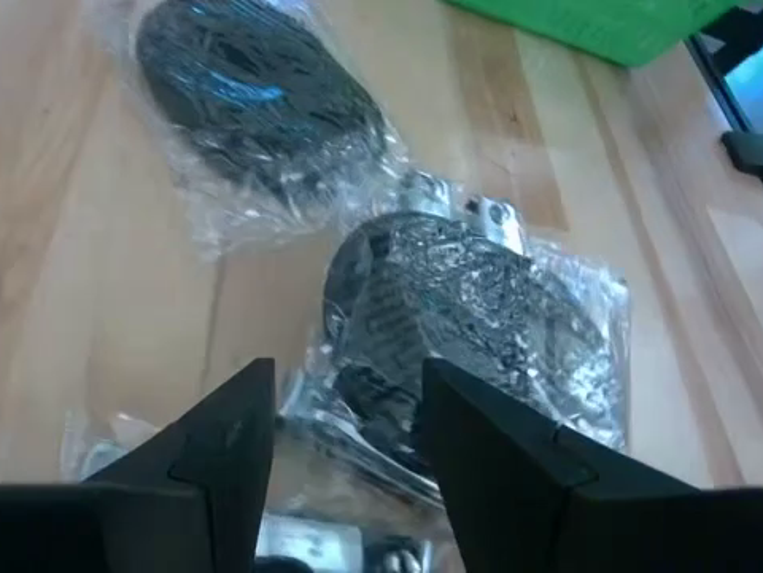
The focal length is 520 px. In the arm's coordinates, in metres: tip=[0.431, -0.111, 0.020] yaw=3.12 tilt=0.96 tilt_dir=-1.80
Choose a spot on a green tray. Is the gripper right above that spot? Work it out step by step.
Green tray: at (627, 31)
Where the gripper would land: (340, 401)
Offset right in the image ≈ 0.158 m
Offset up in the image ≈ 0.211 m
Image right, in the arm's axes = (cos(yaw), sin(yaw)) = (cos(3.12), sin(3.12)) = (-1.000, 0.022)
Image up, in the arm's axes = (-sin(yaw), cos(yaw)) = (-0.022, -1.000)
Move = offset right * image right + offset up * image up = 0.158 * (-1.000, 0.022) + 0.211 * (-0.022, -1.000) = (-0.163, -0.208) m
New position = tip + move = (0.431, -0.111) + (-0.163, -0.208) = (0.268, -0.319) m
Distance to move = sqrt((-0.163)^2 + (-0.208)^2) = 0.264 m
Lined up (within 0.02 m)? 0.264 >= 0.02, so no
